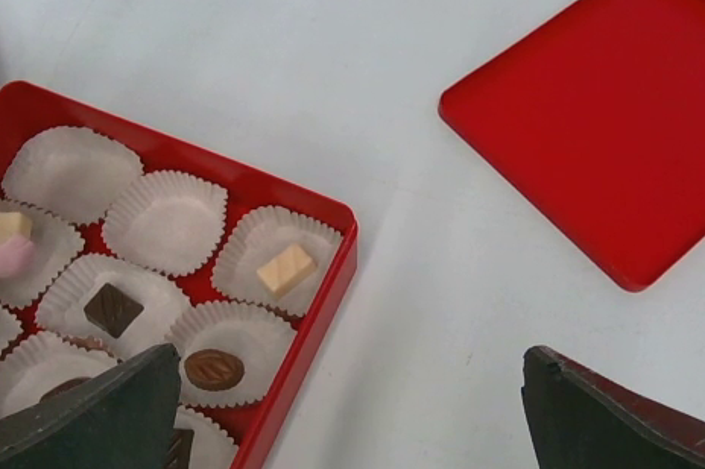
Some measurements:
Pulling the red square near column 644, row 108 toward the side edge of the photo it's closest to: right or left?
right
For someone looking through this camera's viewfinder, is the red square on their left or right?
right
